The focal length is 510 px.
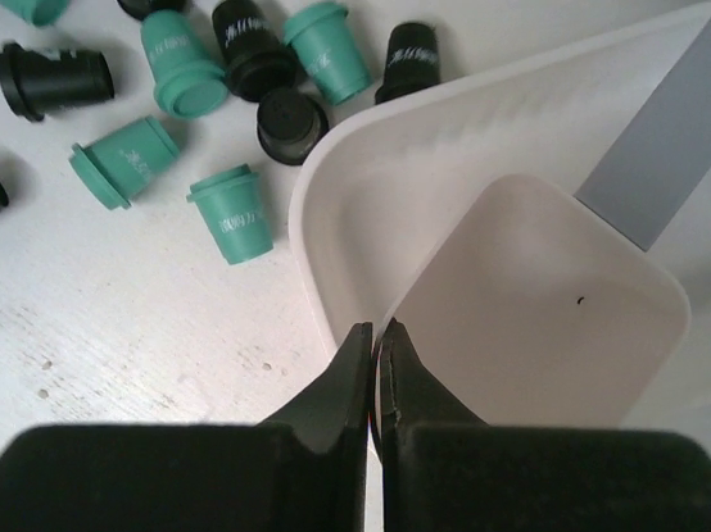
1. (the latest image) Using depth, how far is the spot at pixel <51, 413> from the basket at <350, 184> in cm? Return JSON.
{"estimate_cm": 19.2}
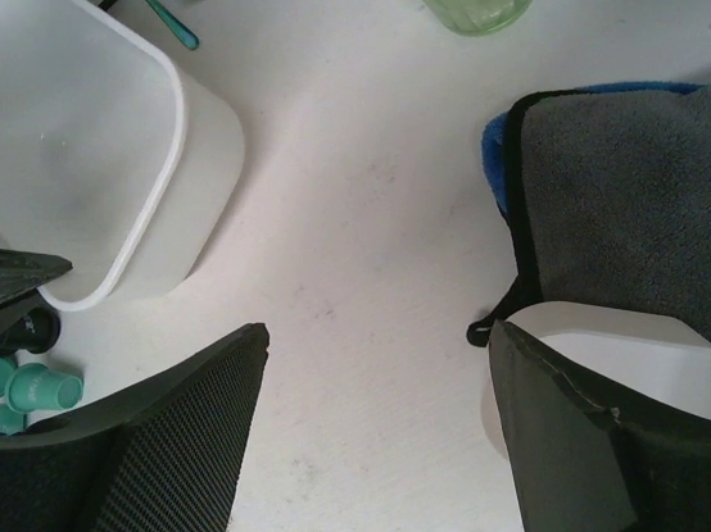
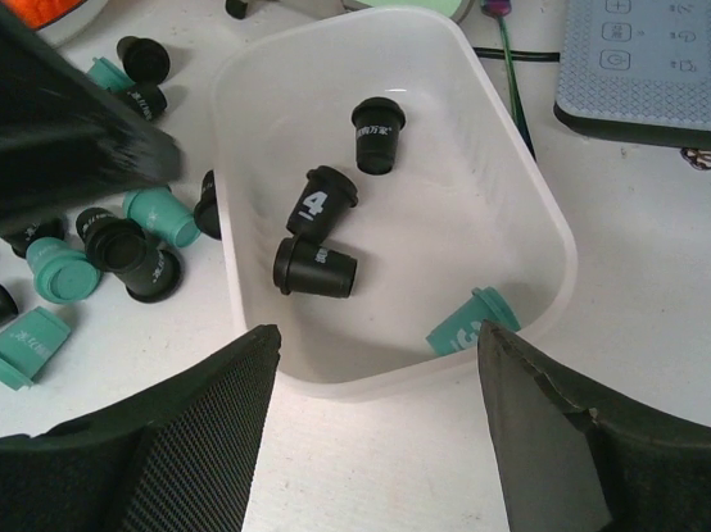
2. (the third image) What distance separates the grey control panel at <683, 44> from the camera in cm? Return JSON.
{"estimate_cm": 29.9}
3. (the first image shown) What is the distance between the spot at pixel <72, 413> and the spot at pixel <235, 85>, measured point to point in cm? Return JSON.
{"estimate_cm": 18.3}
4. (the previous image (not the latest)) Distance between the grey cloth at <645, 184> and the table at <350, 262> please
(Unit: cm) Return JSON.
{"estimate_cm": 15.9}
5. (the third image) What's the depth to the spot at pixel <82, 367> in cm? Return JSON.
{"estimate_cm": 30.9}
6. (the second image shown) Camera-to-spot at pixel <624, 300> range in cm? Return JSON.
{"estimate_cm": 21.1}
